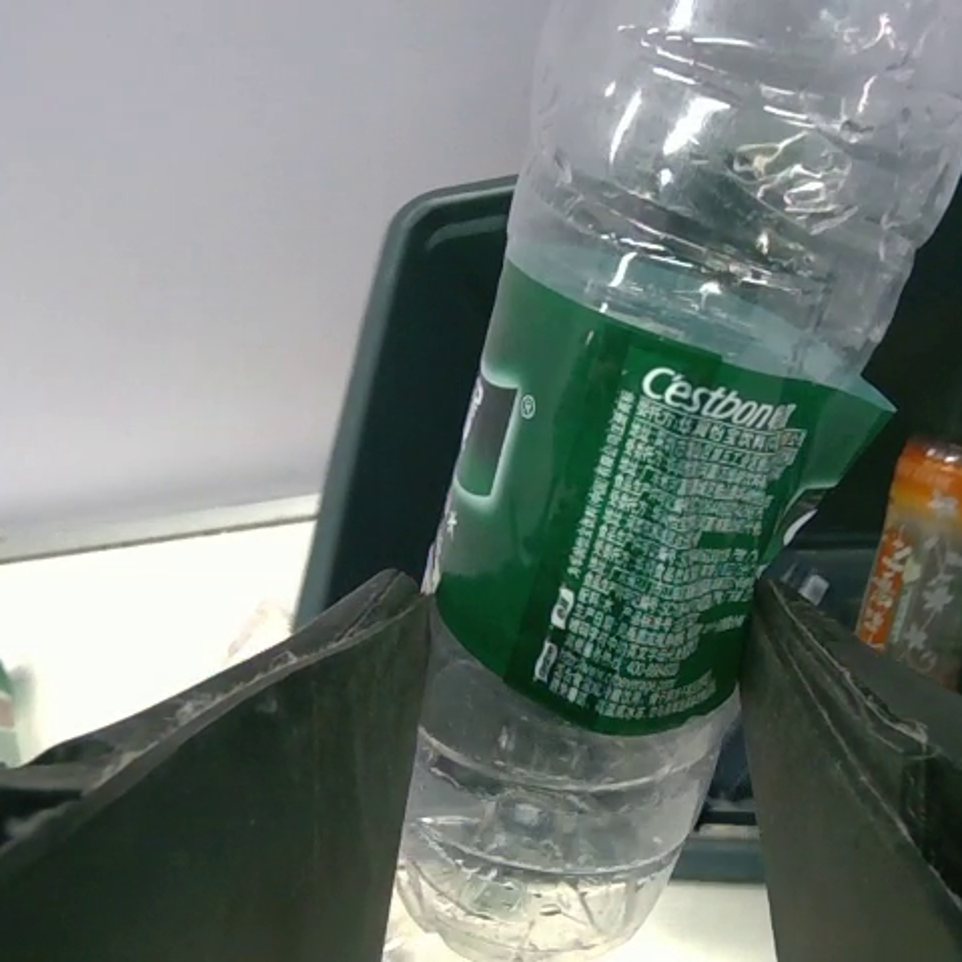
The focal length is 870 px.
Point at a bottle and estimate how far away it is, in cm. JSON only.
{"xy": [754, 121], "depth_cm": 11.1}
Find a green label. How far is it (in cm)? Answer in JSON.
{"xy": [654, 459], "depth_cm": 11.2}
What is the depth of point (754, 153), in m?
0.11
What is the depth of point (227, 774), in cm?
7.0
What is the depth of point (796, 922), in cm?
10.5
